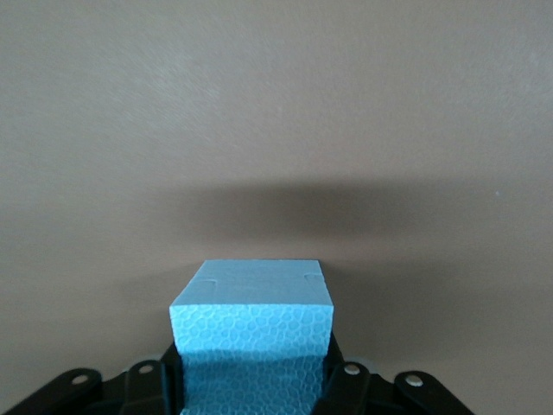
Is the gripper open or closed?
Closed around a block
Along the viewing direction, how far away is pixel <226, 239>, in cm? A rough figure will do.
18
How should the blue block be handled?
Hold it by its sides with a gentle, steady grip so it isn't dented or dropped.
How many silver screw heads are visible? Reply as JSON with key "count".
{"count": 4}
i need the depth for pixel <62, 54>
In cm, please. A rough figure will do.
15
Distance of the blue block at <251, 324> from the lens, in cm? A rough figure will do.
13
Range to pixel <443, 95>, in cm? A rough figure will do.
16
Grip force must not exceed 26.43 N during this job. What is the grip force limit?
26.43 N
